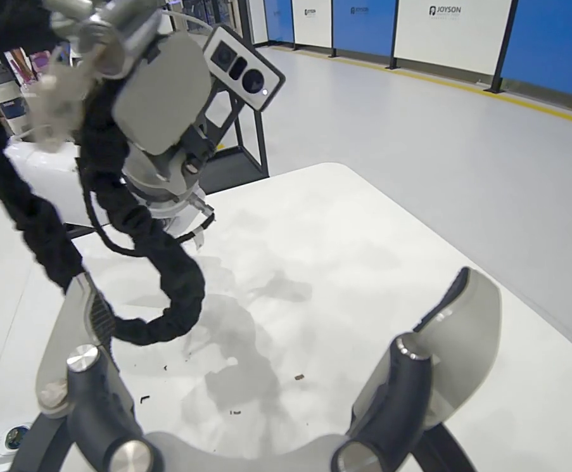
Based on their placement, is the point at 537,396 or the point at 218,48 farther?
the point at 537,396

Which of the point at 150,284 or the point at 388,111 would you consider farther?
the point at 388,111

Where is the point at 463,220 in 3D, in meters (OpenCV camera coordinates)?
(0.938, -0.079, 1.661)

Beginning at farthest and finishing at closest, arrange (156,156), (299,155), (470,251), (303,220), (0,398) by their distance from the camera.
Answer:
(299,155) > (470,251) > (0,398) > (303,220) > (156,156)

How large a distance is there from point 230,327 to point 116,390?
1.133ft

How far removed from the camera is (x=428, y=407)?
0.07 meters

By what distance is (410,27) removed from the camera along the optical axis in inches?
146.55

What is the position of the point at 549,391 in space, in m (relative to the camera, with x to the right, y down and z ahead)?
(0.280, 0.163, 0.309)

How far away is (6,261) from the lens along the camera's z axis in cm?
167.4

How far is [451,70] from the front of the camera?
3552 mm

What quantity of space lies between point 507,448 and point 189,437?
31.6cm

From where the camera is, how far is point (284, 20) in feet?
17.10

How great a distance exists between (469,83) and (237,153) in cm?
324.6

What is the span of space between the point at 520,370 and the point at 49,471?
1.397 feet

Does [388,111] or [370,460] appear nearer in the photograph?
[370,460]

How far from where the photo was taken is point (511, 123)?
2537 millimetres

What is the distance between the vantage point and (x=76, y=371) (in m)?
0.07

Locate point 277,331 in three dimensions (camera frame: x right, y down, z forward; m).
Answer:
(-0.013, 0.128, 0.395)

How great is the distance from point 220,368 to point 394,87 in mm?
3881

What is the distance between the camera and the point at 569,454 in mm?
261

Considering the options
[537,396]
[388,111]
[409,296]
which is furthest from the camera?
[388,111]

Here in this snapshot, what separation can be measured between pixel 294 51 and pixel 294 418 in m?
6.24

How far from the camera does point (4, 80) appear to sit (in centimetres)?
75.2
